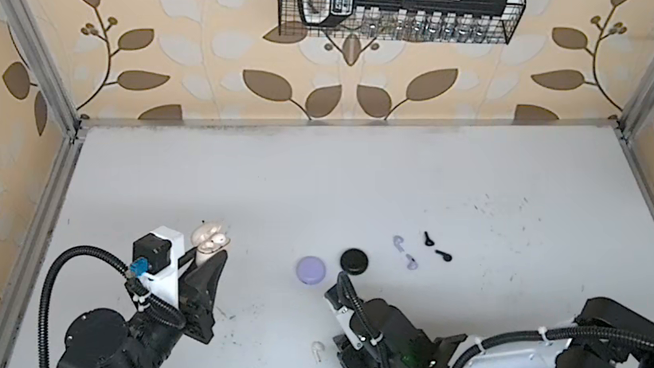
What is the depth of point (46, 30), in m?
1.09
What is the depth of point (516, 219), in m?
1.08
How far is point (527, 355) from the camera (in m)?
0.56
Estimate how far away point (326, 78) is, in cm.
117.2
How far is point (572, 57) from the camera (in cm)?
112.7
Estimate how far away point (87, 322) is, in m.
0.55
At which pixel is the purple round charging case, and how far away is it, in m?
(309, 270), 0.995 m
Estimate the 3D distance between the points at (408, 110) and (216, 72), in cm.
40.3
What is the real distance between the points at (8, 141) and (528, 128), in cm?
101.4
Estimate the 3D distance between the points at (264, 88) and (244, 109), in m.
0.07
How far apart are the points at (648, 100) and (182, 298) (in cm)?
102.8
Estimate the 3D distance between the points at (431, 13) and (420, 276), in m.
0.43
